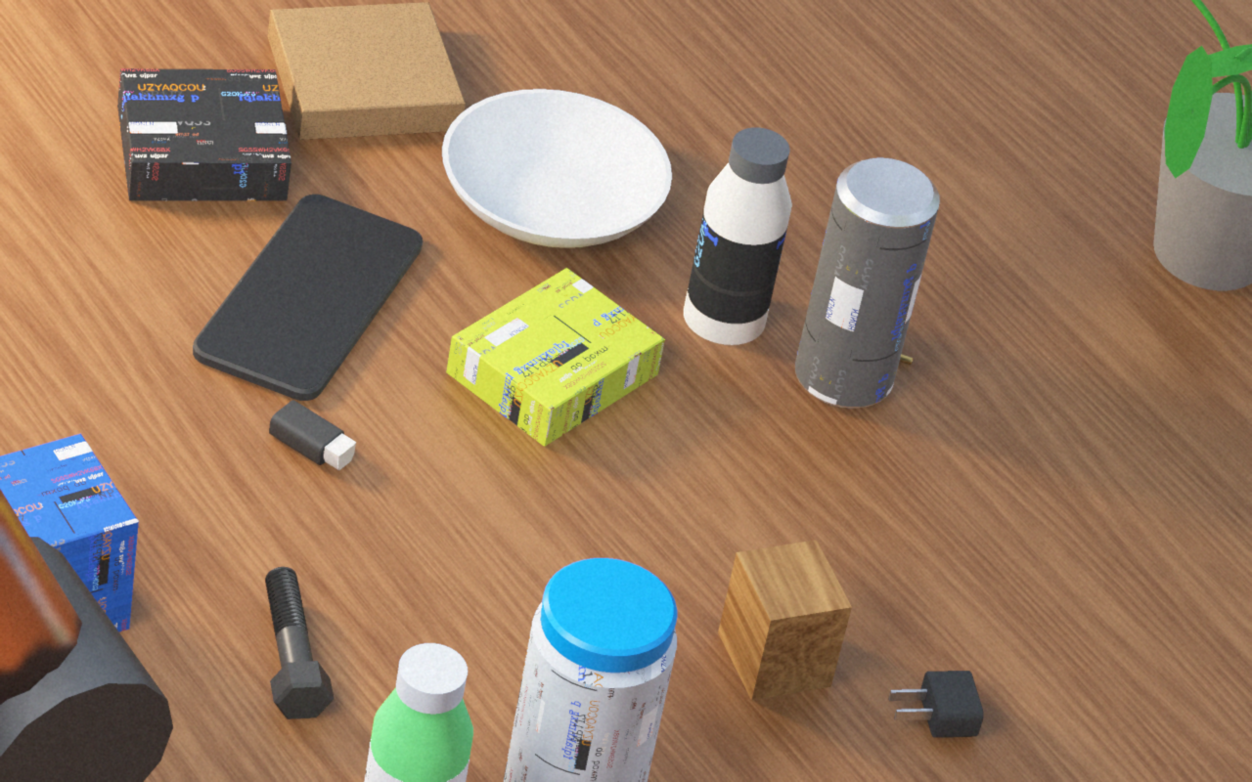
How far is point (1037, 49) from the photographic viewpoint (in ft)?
7.79

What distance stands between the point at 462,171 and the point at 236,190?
124mm

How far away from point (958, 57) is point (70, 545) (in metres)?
0.72

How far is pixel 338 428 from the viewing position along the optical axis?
79.97 inches

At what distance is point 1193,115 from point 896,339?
191mm

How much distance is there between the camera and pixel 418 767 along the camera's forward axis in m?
1.77

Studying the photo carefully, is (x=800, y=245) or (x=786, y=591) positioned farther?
(x=800, y=245)

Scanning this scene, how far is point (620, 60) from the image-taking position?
2309 millimetres

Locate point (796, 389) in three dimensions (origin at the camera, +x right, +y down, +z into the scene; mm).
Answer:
(90, -1, 2123)

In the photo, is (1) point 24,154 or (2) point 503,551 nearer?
(2) point 503,551

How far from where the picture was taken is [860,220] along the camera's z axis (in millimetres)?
2031

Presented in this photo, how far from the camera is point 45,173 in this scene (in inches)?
85.21

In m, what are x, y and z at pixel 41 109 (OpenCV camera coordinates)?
(-0.319, -0.154, 2.203)

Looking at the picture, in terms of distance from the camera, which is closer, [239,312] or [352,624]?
[352,624]

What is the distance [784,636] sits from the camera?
1.93 metres

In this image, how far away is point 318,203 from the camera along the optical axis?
2165mm

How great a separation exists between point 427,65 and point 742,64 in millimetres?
194
